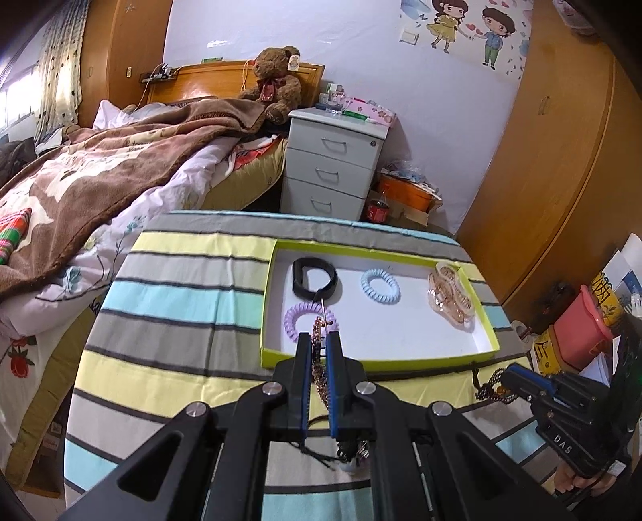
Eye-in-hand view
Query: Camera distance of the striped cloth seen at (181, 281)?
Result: 26.1 centimetres
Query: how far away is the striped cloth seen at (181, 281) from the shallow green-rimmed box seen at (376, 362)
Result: 23.2 centimetres
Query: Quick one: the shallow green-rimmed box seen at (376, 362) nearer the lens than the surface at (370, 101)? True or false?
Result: true
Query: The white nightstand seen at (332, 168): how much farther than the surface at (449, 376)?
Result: 72.4 centimetres
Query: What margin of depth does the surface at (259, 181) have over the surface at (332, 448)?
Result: 73.1 centimetres
